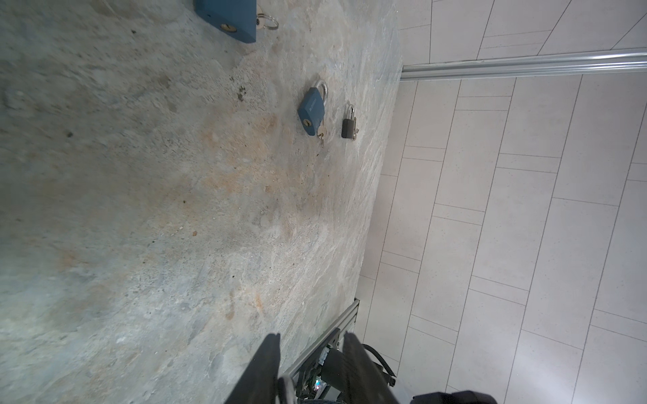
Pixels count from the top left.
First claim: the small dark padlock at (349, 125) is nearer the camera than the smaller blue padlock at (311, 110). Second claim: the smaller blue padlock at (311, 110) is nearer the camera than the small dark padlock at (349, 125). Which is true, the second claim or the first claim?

The second claim.

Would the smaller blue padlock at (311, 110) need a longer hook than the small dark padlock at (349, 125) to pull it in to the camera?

No.

